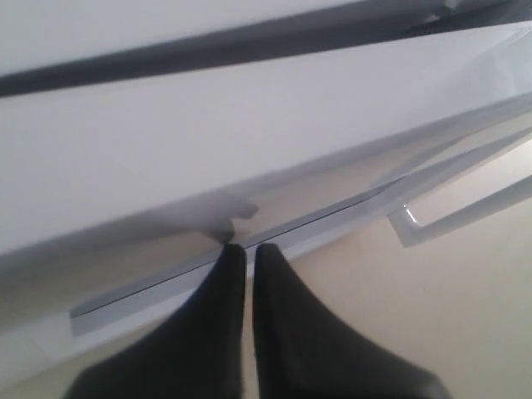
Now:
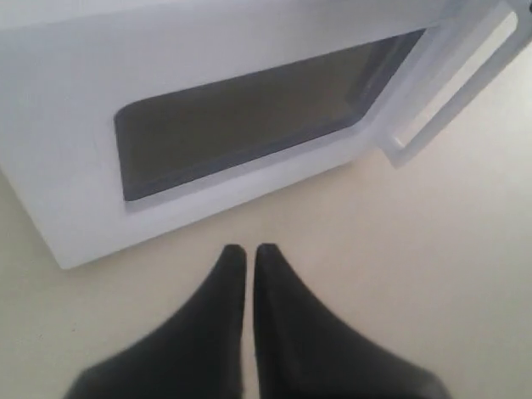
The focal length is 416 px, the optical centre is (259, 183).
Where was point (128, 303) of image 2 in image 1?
out of view
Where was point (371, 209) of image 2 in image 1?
[373, 285]
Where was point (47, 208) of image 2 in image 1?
out of view
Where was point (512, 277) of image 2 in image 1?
[517, 369]
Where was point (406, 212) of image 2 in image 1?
[411, 290]
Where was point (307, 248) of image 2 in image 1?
hidden
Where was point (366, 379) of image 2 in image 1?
on the gripper
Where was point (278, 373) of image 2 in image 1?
on the gripper
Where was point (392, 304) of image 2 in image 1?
out of view
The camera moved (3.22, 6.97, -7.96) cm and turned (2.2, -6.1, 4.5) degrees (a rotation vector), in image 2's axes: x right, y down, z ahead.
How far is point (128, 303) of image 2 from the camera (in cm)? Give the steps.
In image 1: out of view, so can't triangulate
Estimated depth: about 34.8 cm
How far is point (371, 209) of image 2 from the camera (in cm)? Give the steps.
In image 1: (373, 285)
Lens distortion: small
Without the rotation = (373, 285) rotated by (-2.2, 6.1, -4.5) degrees = (432, 295)
Shift in y = 295 - 209 = 86 px
Pixels from centre = 295 - 183 = 112 px
Depth = (focal length * move down - pixels from centre * move ahead) / shift = (416 * 6.97 - 112 * (-7.96)) / 86 = (2899.52 - (-891.52)) / 86 = 3791.04 / 86 = 44.1 cm
